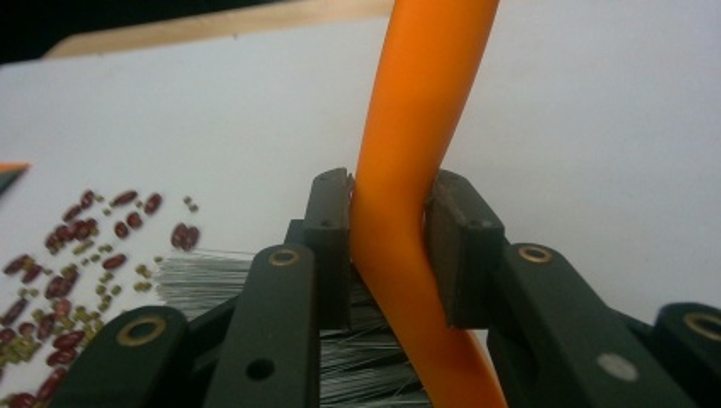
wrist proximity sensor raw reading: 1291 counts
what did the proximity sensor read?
1291 counts
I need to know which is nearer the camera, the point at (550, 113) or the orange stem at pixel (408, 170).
The orange stem at pixel (408, 170) is nearer.
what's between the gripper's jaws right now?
a bent orange tube-like object
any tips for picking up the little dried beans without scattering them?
scoop them up gently
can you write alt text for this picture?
a dark gripper closes on a bent orange object above a white surface with thin bristles and scattered beans.
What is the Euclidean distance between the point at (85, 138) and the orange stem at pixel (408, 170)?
Estimated: 14.0 inches.
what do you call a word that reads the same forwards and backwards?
it's called a palindrome, like 'level'.
